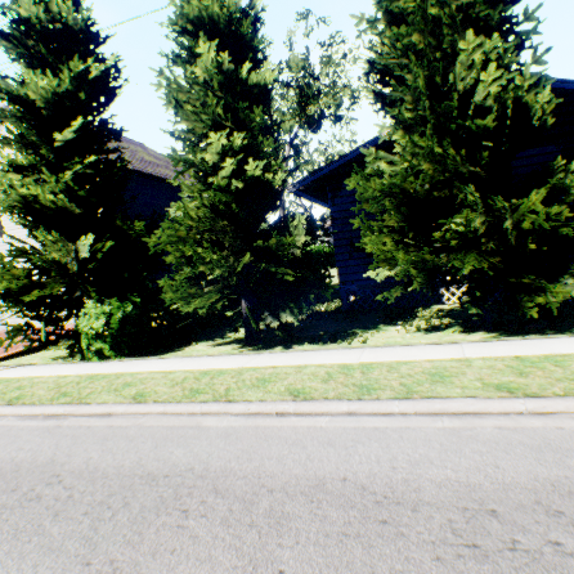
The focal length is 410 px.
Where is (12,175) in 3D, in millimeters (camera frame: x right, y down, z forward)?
(-7838, -3231, 11771)

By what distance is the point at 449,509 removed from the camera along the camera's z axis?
121 inches

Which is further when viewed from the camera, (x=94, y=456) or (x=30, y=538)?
(x=94, y=456)

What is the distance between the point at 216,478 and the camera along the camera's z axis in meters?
4.02

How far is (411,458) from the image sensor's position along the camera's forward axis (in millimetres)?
3893

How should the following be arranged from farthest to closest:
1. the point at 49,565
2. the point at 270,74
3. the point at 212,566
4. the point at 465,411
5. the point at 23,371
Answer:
the point at 23,371 → the point at 270,74 → the point at 465,411 → the point at 49,565 → the point at 212,566

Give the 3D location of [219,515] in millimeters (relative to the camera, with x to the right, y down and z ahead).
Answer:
(-521, 1770, 3398)

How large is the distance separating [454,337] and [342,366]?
305 cm

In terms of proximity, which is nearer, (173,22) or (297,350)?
(297,350)

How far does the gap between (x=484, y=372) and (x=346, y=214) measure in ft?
27.7

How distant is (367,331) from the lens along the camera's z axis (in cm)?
1040

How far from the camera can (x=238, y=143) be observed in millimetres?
9504

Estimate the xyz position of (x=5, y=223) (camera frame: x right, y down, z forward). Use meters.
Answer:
(-13.39, -3.13, 19.85)

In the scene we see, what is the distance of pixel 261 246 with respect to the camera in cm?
997

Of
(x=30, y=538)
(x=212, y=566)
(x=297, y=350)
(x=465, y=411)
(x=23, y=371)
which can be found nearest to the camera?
(x=212, y=566)

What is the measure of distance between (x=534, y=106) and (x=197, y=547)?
8.62 metres

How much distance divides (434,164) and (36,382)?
30.5 ft

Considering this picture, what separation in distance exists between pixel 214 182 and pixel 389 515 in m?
8.49

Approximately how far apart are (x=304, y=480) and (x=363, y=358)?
13.0ft

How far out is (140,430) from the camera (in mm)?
5590

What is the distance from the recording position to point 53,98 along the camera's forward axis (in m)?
11.1

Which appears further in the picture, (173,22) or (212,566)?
(173,22)

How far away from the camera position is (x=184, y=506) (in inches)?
142
